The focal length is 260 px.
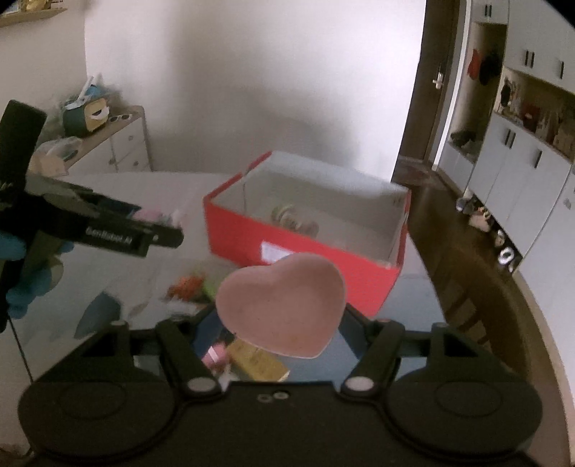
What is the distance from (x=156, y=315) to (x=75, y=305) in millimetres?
152

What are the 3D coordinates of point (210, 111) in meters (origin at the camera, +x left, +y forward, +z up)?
(0.327, 1.092, 0.614)

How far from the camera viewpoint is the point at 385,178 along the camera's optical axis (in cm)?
129.1

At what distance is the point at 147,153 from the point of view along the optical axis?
48.13 inches

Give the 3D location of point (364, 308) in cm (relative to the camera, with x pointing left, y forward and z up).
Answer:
(-11.0, 33.5, -8.2)

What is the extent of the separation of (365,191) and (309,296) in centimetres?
37.1

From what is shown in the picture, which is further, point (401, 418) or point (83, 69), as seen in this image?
point (83, 69)

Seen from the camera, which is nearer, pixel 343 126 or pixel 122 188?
pixel 122 188

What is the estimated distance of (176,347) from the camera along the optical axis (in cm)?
7.4

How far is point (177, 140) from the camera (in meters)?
1.184

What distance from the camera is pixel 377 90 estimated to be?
0.994 meters

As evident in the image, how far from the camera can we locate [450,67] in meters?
1.903

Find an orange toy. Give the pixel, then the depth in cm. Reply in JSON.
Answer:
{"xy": [187, 285], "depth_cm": 35.4}

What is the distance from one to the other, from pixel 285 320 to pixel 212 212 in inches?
9.99

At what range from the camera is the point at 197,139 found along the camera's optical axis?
1184 mm

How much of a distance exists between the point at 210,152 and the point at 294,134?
1.378ft

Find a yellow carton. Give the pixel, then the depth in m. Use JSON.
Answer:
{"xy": [257, 363], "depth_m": 0.265}

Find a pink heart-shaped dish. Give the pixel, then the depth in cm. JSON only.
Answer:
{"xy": [282, 305], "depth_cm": 13.1}

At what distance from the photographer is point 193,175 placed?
2.042 ft
